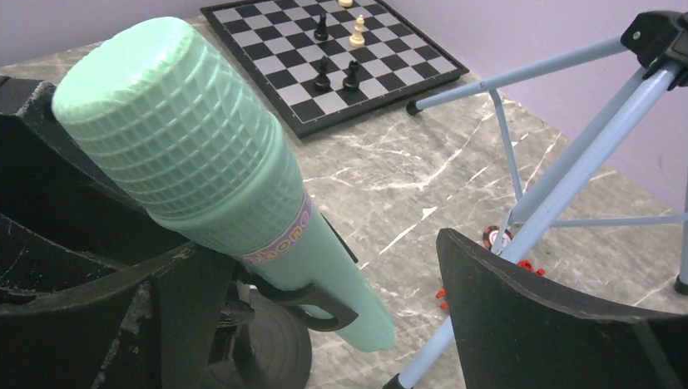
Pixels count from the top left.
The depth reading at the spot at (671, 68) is 20.7 cm.
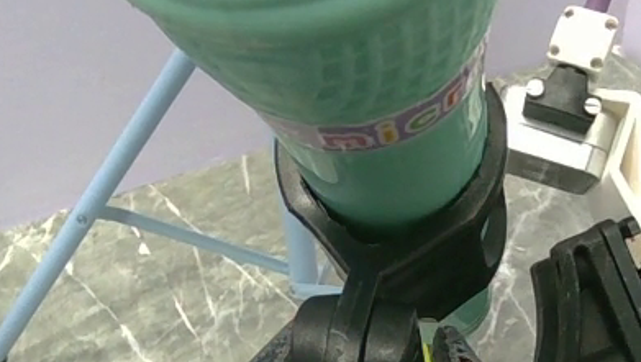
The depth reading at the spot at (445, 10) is 7.4 cm.
